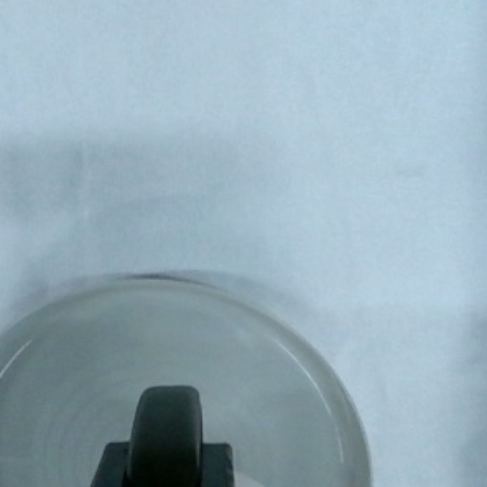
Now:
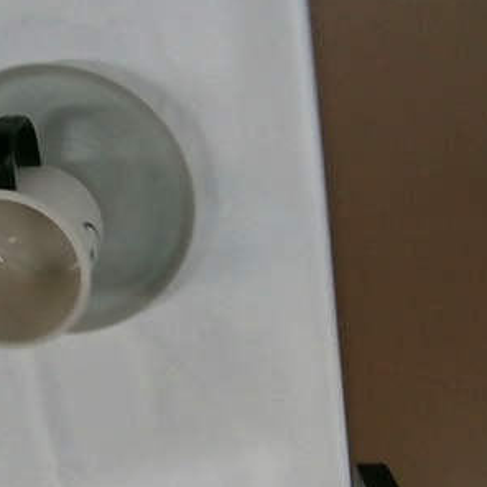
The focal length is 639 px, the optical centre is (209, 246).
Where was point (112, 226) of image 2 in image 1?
out of view
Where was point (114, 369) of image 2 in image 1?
out of view
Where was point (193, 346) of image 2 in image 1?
out of view
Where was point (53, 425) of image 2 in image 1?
out of view
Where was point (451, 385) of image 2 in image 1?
out of view
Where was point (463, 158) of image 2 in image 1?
out of view
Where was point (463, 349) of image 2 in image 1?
out of view
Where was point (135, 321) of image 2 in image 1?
out of view
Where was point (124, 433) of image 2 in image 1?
out of view
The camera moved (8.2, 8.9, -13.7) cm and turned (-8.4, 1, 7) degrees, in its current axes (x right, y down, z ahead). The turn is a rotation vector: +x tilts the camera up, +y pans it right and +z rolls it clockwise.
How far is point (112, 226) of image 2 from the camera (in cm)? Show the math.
Same point in image 1: out of view, so can't triangulate
Depth ≈ 43.6 cm
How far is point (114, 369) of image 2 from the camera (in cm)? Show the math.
Same point in image 1: out of view, so can't triangulate
Depth ≈ 48.0 cm
